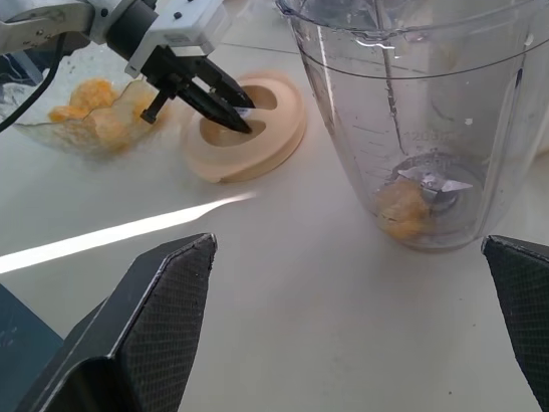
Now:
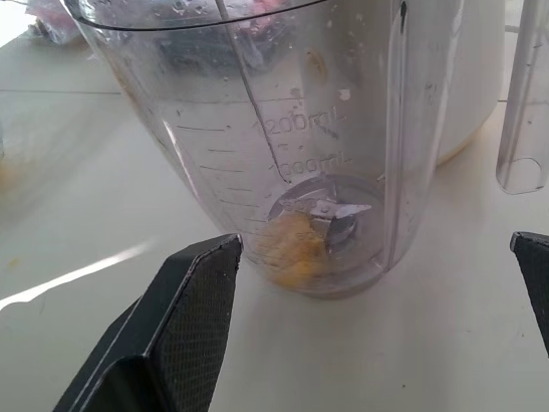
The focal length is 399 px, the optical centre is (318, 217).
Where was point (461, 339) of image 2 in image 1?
hidden
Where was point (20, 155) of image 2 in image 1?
hidden
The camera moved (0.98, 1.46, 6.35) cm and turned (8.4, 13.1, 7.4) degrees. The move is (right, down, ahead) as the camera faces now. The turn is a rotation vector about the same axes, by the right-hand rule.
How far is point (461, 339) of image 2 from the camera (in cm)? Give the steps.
Match in image 1: hidden, so can't triangulate
Estimated depth ≈ 16.9 cm
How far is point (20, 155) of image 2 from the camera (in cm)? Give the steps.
Match in image 1: hidden, so can't triangulate
Estimated depth ≈ 33.6 cm
